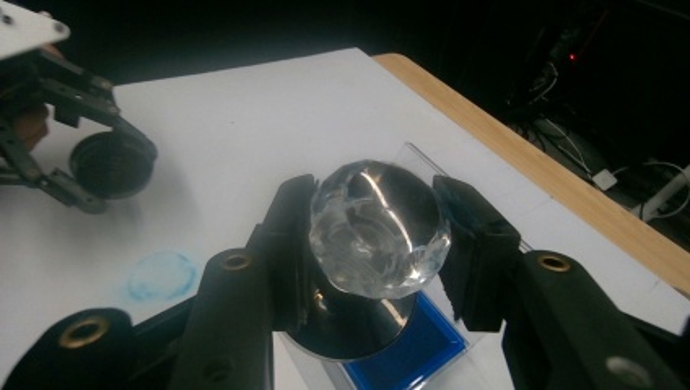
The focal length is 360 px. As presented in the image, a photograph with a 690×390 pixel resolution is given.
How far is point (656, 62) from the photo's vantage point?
4.579 feet

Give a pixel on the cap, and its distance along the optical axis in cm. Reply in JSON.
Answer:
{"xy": [109, 164], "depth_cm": 26.5}

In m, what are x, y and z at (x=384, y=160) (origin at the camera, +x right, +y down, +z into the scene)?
(0.047, -0.040, 0.408)

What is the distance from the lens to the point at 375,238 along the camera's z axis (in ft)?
0.275

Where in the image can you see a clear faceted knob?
[378, 226]

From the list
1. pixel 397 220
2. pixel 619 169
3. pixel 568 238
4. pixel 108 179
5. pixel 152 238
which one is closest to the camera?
pixel 397 220

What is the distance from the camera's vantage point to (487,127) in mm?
515

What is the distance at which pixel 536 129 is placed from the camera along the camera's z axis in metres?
1.801

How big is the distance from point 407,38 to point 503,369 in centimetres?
138.5

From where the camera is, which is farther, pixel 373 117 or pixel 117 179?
pixel 373 117

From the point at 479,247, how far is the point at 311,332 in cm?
5.2

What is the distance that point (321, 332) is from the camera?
9.8cm

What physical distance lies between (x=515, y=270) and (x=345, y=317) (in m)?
0.047

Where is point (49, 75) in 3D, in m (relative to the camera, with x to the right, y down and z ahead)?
(-0.216, -0.087, 0.257)

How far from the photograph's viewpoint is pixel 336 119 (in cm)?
45.1

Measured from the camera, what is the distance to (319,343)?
98 millimetres

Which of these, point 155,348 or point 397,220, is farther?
point 397,220

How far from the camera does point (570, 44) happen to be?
1652 millimetres

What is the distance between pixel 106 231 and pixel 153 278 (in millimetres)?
68
